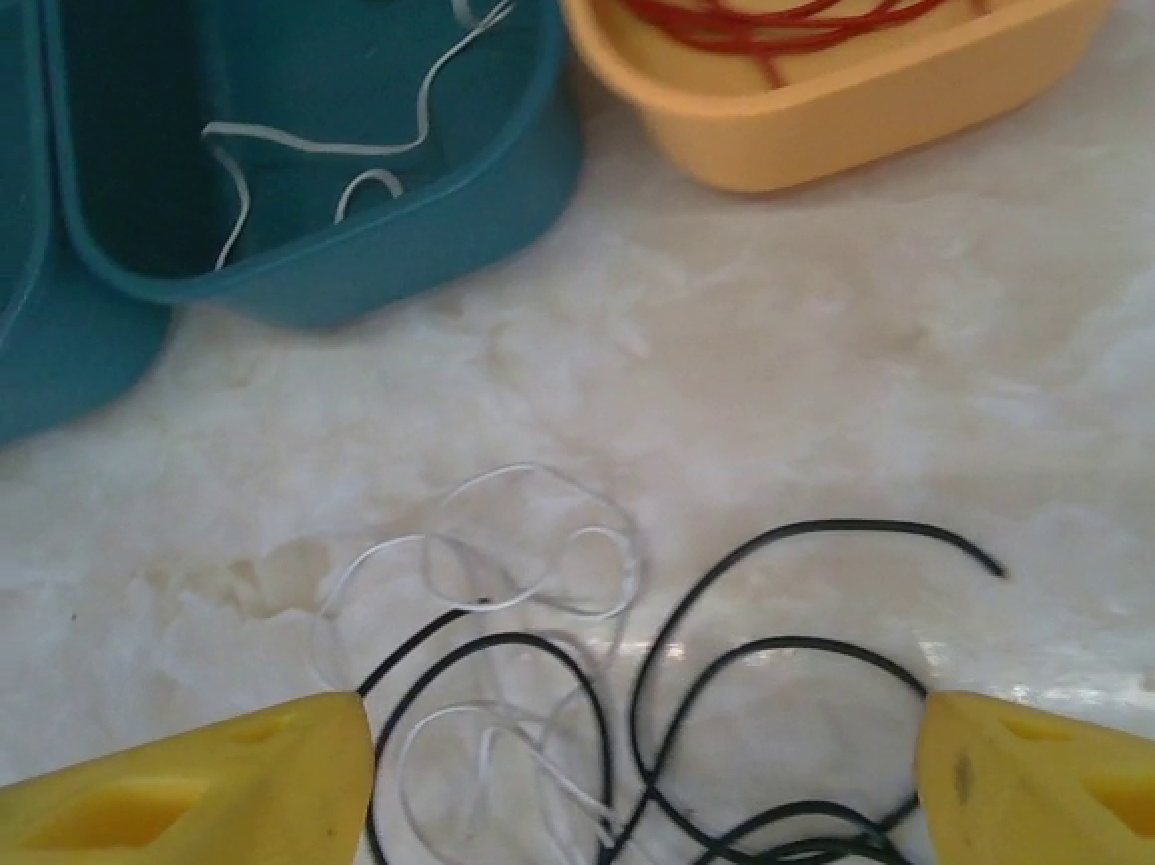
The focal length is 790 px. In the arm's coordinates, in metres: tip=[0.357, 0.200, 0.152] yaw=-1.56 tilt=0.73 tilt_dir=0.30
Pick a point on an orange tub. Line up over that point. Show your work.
Orange tub: at (866, 98)
Spot straight below the gripper: (761, 673)
Gap right in the picture ≈ 0.038 m
Gap up in the picture ≈ 0.143 m
Picture right, in the arm's axes = (cos(yaw), sin(yaw)) = (cos(-1.56), sin(-1.56)) = (0.011, -1.000)
Picture up, in the arm's axes = (-sin(yaw), cos(yaw)) = (1.000, 0.011)
Move = gap right · picture right + gap up · picture up = 0.038 · (0.011, -1.000) + 0.143 · (1.000, 0.011) = (0.143, -0.036) m
New position = tip + move = (0.357, 0.200) + (0.143, -0.036) = (0.500, 0.164) m
Length of the move = √(0.143² + (-0.036)²) = 0.147 m
Lined up before the move (within 0.02 m)? 0.147 ≥ 0.02, so no
